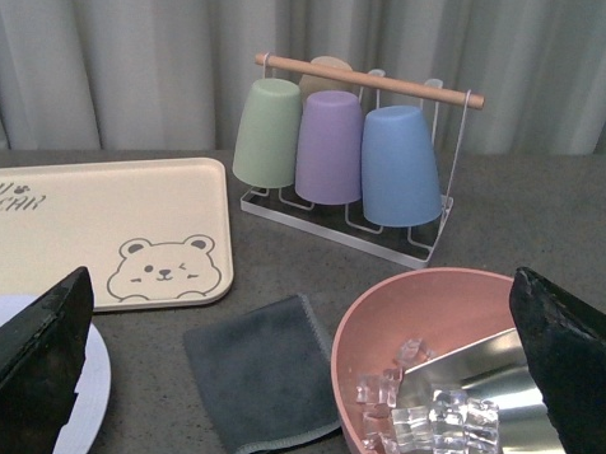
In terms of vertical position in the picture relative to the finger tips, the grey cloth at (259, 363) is further down.
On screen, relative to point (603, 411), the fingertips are higher.
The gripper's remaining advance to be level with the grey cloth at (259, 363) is 21 centimetres.
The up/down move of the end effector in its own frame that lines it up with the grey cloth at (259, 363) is 29 centimetres down.
